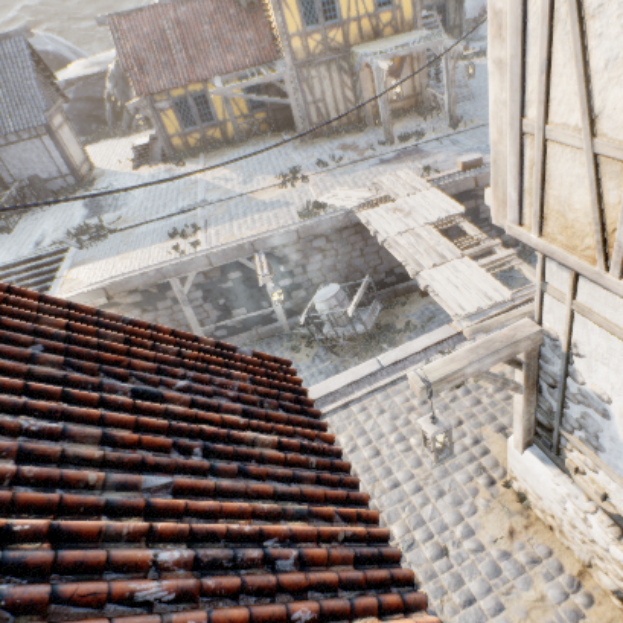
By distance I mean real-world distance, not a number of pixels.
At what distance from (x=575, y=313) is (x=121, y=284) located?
45.8ft

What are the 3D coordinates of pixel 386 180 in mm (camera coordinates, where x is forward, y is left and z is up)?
(16502, -2569, 4269)

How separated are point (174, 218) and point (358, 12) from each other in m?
11.1

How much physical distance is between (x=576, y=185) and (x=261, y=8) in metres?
24.4

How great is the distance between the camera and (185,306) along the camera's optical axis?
1635cm

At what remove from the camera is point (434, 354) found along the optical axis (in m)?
9.38

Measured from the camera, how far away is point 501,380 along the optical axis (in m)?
5.18

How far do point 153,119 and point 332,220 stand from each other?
42.8 ft

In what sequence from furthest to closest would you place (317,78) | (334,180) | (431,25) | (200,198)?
(431,25) → (317,78) → (200,198) → (334,180)

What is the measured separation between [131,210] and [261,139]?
7.66m

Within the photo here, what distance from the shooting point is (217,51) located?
2391 centimetres

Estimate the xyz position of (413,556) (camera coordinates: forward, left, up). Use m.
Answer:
(6.23, -1.40, -3.35)

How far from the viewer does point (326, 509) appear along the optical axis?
3.44 m

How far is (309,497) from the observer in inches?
139

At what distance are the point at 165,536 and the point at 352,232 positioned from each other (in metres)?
14.2

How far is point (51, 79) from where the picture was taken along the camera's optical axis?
25.8 meters

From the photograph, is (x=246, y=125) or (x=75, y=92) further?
(x=75, y=92)

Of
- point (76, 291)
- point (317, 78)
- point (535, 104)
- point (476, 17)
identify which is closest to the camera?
point (535, 104)

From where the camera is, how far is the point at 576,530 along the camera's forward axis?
17.4 ft

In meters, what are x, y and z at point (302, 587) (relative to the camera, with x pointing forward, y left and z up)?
(2.74, 0.05, -1.62)

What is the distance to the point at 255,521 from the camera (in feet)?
10.2

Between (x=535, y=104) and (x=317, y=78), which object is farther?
(x=317, y=78)
